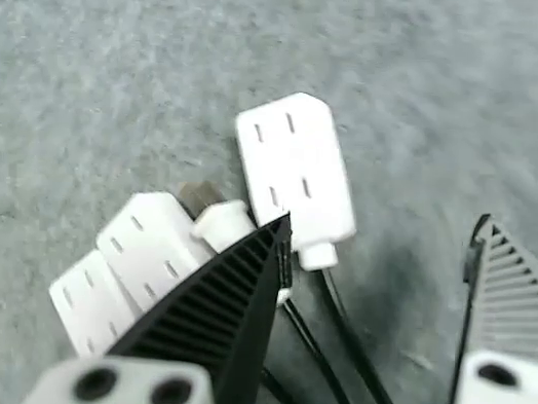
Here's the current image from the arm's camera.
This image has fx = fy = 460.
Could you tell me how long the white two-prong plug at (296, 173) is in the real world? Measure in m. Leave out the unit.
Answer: 0.057
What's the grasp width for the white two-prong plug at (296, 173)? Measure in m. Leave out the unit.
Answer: 0.033
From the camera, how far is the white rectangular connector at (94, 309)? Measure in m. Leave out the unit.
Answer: 0.172
